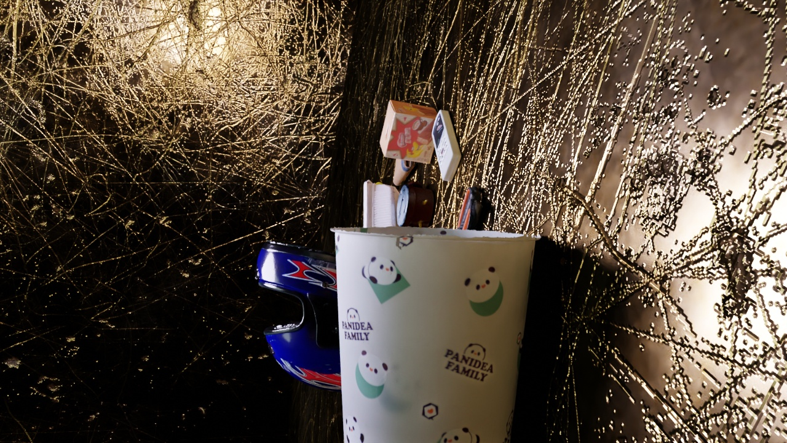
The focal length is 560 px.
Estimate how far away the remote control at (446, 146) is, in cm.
99.2
